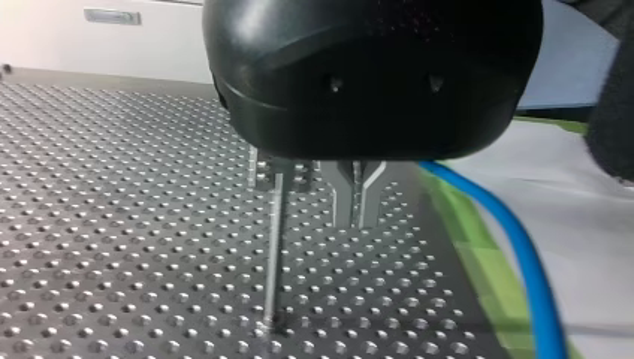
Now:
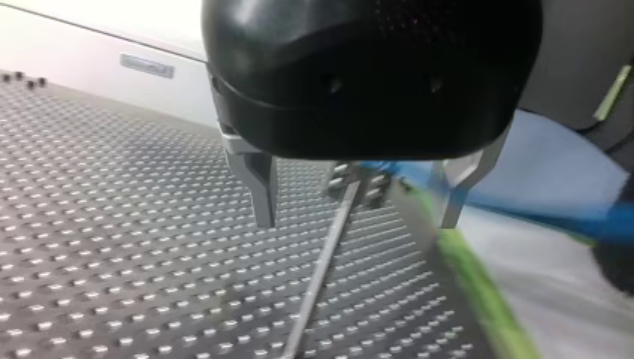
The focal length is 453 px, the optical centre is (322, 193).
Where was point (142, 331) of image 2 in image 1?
[138, 322]
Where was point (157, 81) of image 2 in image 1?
[126, 32]
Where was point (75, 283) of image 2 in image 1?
[73, 287]
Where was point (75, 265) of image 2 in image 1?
[70, 269]
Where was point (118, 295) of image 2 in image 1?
[113, 291]
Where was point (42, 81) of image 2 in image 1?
[7, 68]
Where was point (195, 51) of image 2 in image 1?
out of view
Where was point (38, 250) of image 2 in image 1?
[34, 262]
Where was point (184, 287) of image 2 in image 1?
[172, 270]
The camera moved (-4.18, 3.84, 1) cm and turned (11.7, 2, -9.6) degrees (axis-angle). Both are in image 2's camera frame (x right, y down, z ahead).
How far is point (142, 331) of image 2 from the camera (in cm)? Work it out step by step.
Match in image 1: (138, 322)
Lens distortion: small
Corrected for the turn = (138, 322) rotated by (-11.7, -2, 9.6) degrees = (75, 394)
Disparity in x = 75 - 142 = -67 px
Pixels from centre = 75 - 322 = -247 px
Depth = (focal length × move right - pixels from centre × move ahead) / disparity = (453 × (-4.18) - (-247) × 1) / (-67) = (-1893.54 - (-247)) / (-67) = -1646.54 / (-67) = 24.6 cm
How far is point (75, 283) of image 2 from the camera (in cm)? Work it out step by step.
Match in image 1: (73, 287)
Lens distortion: small
Corrected for the turn = (73, 287) rotated by (-11.7, -2, 9.6) degrees = (16, 343)
Disparity in y = 343 - 283 = 60 px
Pixels from centre = 343 - 193 = 150 px
Depth = (focal length × move down - pixels from centre × move ahead) / disparity = (453 × 3.84 - 150 × 1) / 60 = (1739.52 - 150) / 60 = 1589.52 / 60 = 26.5 cm
